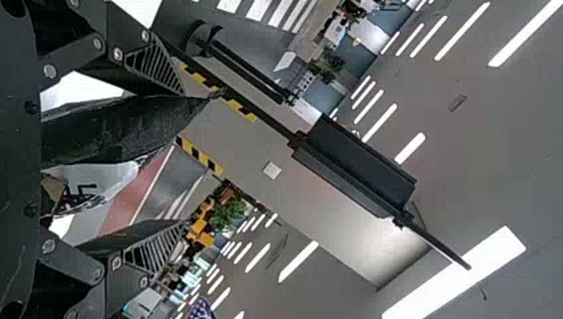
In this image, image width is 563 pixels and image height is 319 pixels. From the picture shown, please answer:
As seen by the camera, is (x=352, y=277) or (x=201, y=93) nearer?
(x=201, y=93)

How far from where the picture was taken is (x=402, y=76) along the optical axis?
7172mm

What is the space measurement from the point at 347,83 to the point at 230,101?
10.09 metres

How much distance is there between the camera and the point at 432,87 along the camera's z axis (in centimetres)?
497.4

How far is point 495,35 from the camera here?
4018 millimetres

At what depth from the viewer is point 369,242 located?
2.53 m

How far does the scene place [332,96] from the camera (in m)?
11.89

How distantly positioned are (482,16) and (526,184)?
13.991 ft

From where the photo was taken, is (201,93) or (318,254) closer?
(201,93)

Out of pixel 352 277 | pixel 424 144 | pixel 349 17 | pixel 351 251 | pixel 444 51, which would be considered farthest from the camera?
pixel 349 17

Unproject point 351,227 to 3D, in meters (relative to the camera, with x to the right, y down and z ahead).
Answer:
(0.605, 0.615, 2.521)

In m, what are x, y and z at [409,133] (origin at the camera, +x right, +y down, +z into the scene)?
(2.033, -0.389, 4.576)

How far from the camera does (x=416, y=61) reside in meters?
6.90

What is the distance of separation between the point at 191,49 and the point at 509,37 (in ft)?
12.80

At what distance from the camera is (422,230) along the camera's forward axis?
1.63 meters

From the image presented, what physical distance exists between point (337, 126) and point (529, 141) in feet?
5.92

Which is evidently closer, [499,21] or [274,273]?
[499,21]

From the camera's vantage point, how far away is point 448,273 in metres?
2.13

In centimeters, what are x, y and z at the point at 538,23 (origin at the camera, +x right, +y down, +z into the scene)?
(290.1, -152.7, 323.6)

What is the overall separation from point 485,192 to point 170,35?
108.10 inches

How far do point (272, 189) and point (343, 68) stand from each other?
10063 mm

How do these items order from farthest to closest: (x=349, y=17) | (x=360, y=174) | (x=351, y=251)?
1. (x=349, y=17)
2. (x=351, y=251)
3. (x=360, y=174)

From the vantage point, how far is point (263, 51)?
14.532ft
